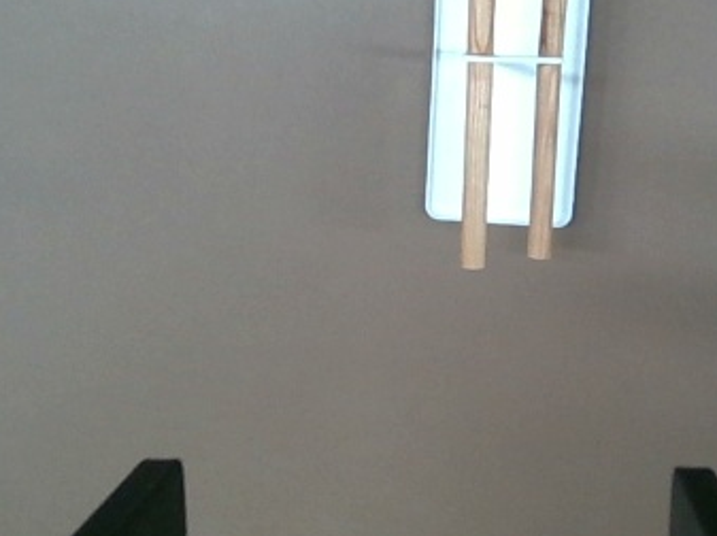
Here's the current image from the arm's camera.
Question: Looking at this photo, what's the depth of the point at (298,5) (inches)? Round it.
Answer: 23 in

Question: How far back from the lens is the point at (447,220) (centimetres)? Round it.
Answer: 61 cm

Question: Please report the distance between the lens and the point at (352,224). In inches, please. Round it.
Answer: 24 in

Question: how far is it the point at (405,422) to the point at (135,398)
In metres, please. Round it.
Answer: 0.21 m

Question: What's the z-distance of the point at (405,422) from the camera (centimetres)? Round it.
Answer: 65 cm

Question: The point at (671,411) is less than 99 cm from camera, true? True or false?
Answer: true

